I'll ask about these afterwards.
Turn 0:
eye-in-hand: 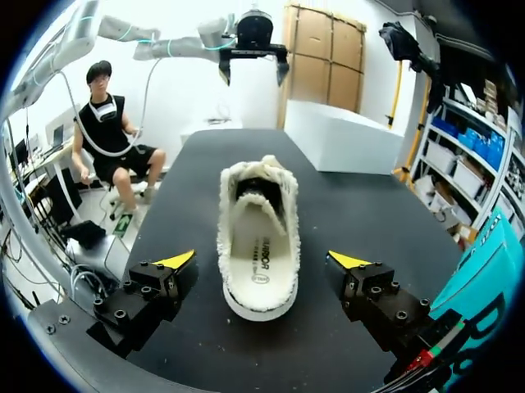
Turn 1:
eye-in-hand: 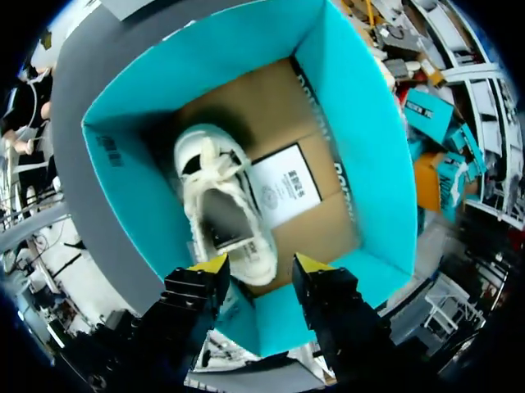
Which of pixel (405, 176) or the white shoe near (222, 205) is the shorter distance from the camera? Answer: Pixel (405, 176).
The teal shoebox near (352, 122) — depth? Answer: 0.184 m.
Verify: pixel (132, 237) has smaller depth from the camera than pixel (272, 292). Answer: Yes.
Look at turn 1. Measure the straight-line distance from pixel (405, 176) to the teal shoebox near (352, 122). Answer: 0.092 m.
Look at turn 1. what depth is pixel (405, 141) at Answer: 0.122 m.
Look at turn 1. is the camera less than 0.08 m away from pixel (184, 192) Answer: No.
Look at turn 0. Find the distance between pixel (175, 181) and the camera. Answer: 0.344 m.
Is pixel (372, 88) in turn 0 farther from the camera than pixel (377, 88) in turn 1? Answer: Yes.
